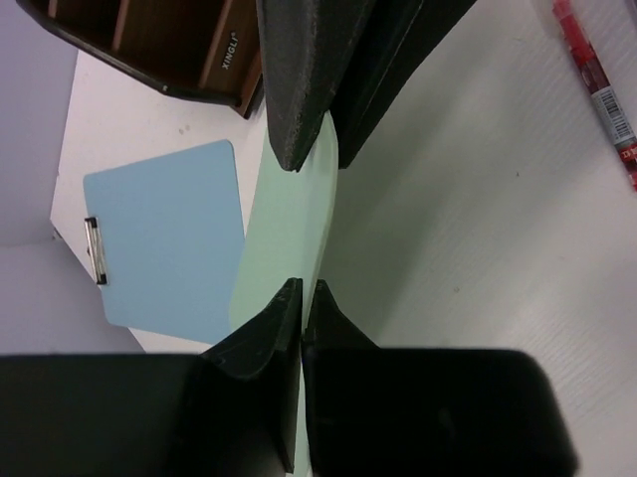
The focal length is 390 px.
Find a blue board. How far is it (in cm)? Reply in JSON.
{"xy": [166, 211], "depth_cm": 44.8}
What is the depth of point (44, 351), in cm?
50.7
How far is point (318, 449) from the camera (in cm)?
3.0
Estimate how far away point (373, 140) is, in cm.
28.9
